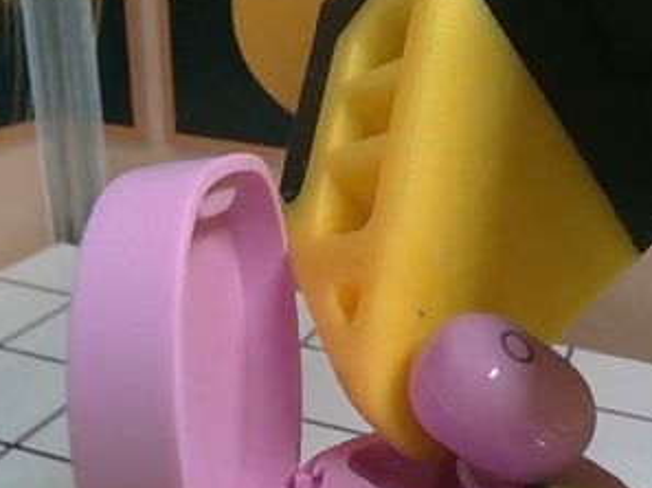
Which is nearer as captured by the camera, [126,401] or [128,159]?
[126,401]

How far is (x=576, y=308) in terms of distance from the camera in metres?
0.123

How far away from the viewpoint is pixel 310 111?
0.124 metres

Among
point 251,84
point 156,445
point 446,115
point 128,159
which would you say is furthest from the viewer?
point 128,159

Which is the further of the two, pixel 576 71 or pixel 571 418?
pixel 576 71

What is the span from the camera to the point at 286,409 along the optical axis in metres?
0.103

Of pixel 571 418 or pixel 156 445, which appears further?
pixel 571 418

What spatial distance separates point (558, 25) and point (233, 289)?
0.067 m

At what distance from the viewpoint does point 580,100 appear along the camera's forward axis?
130 mm

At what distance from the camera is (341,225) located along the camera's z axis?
0.373ft

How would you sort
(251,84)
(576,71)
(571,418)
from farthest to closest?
(251,84)
(576,71)
(571,418)

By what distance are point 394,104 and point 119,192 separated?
4.9cm

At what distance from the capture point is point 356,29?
0.405 ft

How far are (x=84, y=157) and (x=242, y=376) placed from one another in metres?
0.826

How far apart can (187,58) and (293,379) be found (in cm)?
75.4

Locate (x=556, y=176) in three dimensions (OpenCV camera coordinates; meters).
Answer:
(0.033, -0.010, 0.123)

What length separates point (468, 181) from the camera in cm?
11.0

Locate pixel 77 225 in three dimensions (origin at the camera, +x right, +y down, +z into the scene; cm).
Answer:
(-24.1, -1.6, 90.6)

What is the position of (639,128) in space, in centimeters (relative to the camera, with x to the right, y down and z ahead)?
(5.2, -1.9, 14.1)

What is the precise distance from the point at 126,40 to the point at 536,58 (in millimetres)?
768

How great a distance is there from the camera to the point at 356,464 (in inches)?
3.78

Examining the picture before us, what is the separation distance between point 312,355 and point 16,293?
266mm

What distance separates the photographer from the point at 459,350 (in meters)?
0.090
